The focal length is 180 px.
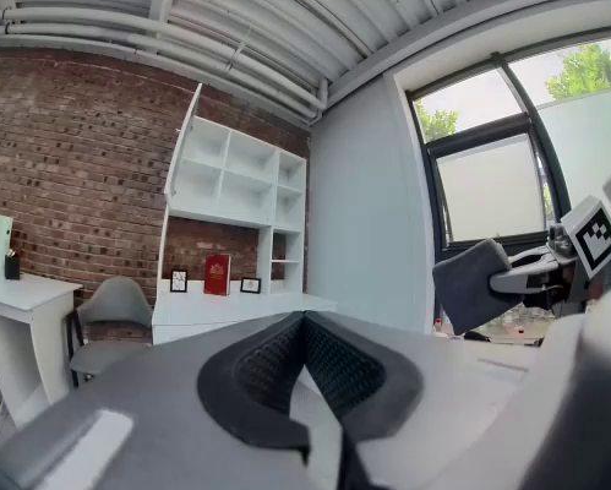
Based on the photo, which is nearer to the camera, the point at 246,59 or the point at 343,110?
the point at 246,59

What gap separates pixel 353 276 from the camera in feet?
4.98

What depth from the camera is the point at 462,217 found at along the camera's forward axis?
3.609 ft

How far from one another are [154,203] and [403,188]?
5.854ft

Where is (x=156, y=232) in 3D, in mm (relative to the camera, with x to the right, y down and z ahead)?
(-1030, -64, 1076)

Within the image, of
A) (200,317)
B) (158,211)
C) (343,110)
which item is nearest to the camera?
(200,317)

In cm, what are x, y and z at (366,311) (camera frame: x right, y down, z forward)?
(47.8, 53.3, 140.2)

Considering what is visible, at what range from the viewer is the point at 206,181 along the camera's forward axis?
1216mm

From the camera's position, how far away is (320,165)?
6.246ft

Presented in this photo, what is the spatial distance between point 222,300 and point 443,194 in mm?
1718

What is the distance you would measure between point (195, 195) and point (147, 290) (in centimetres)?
74.5

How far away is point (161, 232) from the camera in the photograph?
1.10 m

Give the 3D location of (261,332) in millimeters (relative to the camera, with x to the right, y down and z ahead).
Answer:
(-19, 38, 77)

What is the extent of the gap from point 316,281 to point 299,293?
415 mm

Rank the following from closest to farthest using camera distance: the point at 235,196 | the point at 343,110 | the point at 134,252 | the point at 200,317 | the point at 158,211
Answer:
the point at 200,317 < the point at 134,252 < the point at 158,211 < the point at 235,196 < the point at 343,110

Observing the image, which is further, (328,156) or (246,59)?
(328,156)

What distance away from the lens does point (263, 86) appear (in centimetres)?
131.0

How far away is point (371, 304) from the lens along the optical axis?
4.502 feet

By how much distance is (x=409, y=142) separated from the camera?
3.780 ft

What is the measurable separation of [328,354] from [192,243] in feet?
4.70

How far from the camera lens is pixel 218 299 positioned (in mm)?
1077

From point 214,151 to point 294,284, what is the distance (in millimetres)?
1250
